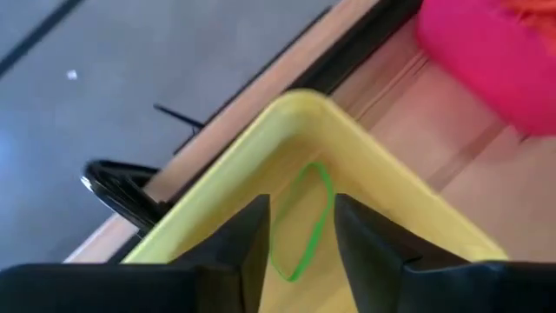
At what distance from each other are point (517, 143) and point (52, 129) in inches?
59.94

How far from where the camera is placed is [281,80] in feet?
0.62

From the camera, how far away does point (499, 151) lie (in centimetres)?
17.6

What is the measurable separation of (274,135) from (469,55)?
0.397ft

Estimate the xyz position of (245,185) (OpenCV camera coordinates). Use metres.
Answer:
(-0.022, 0.017, 0.184)

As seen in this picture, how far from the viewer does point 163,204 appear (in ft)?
0.58

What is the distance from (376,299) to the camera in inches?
2.82

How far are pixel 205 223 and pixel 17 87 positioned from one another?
5.206 feet

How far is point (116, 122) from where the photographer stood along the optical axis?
1163mm

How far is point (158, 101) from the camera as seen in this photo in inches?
45.34

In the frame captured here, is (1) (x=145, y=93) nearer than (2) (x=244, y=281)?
No

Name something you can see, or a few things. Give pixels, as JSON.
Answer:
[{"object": "basket", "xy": [382, 175]}, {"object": "green rubber band", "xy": [307, 222]}]

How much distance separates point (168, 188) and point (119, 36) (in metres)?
1.31

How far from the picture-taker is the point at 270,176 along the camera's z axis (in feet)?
0.62

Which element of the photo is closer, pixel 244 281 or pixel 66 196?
pixel 244 281

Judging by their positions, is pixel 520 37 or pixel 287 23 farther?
pixel 287 23

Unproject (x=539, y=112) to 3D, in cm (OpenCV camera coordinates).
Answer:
(14.2, -2.5, 15.2)

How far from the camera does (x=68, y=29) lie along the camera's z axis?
1.25 m
